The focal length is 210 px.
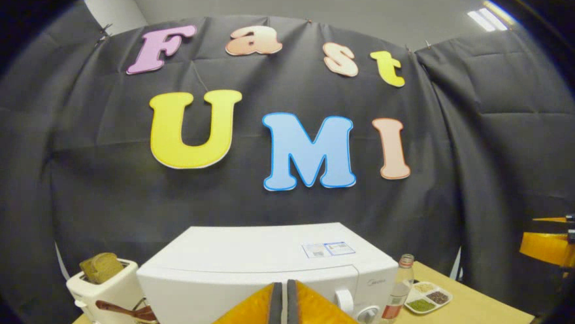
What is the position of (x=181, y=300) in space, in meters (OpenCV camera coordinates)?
(-0.159, 0.225, 0.214)

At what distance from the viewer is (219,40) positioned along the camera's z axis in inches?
32.58

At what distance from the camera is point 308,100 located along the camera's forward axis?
85.0cm

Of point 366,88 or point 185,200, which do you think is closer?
point 185,200

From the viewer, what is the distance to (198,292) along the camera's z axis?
0.22 m

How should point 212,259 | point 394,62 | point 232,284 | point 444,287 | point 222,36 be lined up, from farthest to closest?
point 394,62, point 222,36, point 444,287, point 212,259, point 232,284

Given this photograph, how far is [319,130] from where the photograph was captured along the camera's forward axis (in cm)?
83.2

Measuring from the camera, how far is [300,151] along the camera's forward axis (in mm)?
802

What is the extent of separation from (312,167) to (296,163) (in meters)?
0.06

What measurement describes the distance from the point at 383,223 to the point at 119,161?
1.10 metres

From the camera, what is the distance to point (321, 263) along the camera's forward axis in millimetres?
294

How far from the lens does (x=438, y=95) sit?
3.196 feet

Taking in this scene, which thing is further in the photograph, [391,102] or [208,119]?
[391,102]

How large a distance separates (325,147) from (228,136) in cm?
37.9

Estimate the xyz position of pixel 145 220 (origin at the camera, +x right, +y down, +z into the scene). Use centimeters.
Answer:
(-50.5, 21.8, 58.5)

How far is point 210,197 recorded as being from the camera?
0.69 metres

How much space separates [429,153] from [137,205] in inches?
52.92

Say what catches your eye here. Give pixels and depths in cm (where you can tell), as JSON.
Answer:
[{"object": "white toaster", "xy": [102, 296]}, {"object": "white microwave oven", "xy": [255, 270], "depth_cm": 26.9}]
